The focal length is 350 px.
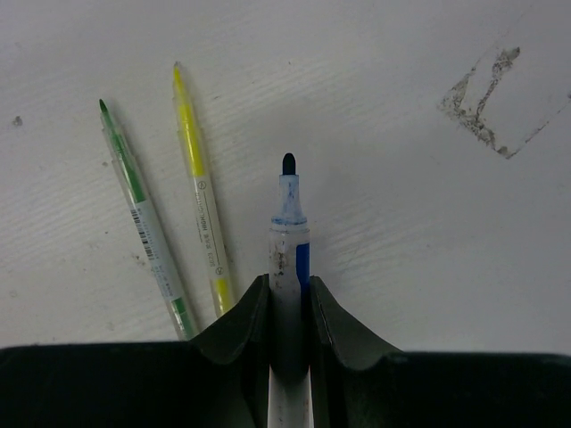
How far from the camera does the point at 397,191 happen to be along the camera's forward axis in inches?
6.46

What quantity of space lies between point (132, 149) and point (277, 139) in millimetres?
65

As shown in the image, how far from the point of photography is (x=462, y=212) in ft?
0.549

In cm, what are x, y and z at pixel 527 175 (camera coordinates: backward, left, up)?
(-16.4, -11.1, 2.1)

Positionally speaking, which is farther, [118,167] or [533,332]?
[533,332]

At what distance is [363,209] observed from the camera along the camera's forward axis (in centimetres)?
16.6

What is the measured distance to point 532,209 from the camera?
16.8cm

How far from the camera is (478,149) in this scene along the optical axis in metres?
0.161

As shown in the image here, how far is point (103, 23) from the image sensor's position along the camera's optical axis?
0.476 ft

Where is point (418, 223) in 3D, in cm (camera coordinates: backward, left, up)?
(-16.8, -6.0, -0.2)

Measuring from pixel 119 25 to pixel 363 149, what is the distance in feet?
0.383

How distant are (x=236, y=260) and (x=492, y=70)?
0.144 meters

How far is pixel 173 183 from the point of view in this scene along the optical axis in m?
0.160

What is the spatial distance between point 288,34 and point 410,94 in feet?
0.194

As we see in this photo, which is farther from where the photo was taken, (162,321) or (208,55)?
(162,321)

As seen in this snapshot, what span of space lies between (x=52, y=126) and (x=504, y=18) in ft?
0.665

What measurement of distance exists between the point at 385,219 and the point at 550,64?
0.099 meters

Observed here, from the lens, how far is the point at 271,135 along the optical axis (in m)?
0.157

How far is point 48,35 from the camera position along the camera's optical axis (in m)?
0.146

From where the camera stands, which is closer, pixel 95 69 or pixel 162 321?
pixel 95 69

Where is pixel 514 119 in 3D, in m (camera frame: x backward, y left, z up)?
(-0.159, -0.101, 0.046)
